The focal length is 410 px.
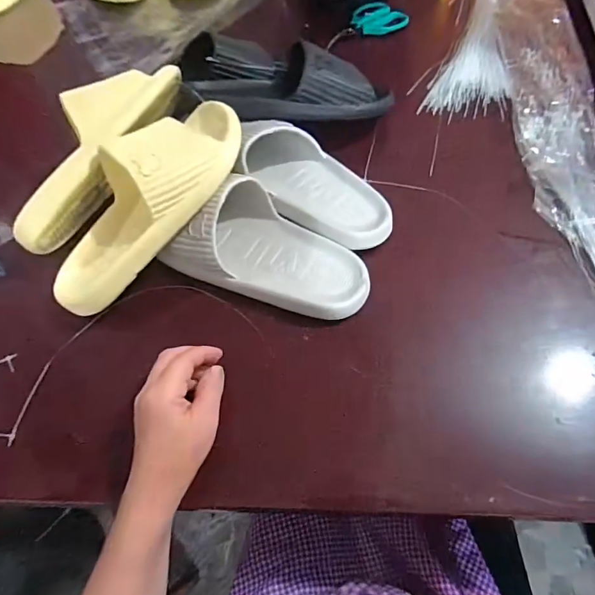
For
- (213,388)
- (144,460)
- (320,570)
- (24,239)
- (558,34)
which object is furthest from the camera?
(558,34)

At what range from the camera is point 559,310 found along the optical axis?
429 mm

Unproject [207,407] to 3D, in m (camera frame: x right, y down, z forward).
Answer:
(-0.074, 0.094, 0.355)

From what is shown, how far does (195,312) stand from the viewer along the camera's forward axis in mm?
526

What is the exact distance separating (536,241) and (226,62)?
0.442 meters

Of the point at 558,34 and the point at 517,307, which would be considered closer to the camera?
the point at 517,307

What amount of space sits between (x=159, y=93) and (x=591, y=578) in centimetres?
132.9

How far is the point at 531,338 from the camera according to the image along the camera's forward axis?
0.442 m

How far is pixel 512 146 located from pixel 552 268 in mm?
187

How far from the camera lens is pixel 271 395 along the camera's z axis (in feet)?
1.867

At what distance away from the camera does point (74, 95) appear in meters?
0.445

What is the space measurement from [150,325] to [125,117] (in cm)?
22.3

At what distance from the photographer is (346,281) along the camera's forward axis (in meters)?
0.433

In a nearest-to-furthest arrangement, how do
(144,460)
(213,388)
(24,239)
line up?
1. (144,460)
2. (213,388)
3. (24,239)

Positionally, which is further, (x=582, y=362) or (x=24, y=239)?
(x=24, y=239)

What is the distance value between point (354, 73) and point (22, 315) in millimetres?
453

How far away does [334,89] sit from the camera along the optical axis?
1.652 ft

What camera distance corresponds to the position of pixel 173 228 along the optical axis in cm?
42.3

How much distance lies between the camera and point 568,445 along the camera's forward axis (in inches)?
15.78

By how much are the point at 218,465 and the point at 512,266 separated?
0.456m

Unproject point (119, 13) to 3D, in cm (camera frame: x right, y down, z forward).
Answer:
(-28.5, -46.1, 73.5)

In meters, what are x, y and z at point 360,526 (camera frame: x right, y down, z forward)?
(0.088, 0.316, 0.540)

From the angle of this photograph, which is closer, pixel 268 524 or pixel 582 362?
pixel 582 362
